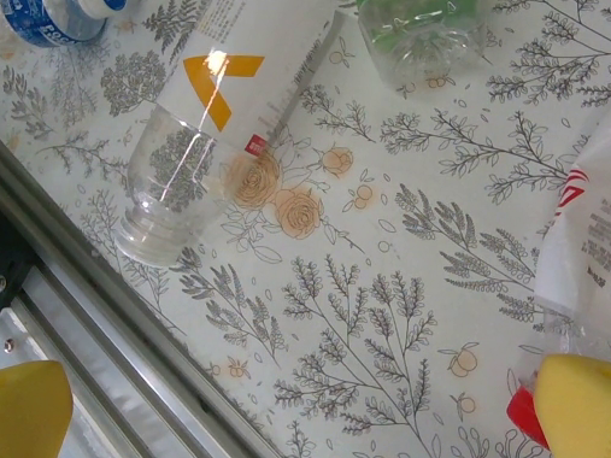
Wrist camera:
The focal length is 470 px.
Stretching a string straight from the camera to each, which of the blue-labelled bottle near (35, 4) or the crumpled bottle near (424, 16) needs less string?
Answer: the crumpled bottle
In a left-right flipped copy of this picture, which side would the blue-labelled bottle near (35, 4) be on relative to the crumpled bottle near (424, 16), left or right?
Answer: right
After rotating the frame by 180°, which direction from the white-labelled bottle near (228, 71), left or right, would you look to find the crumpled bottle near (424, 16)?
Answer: left
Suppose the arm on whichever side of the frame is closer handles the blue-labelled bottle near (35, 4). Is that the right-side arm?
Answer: no
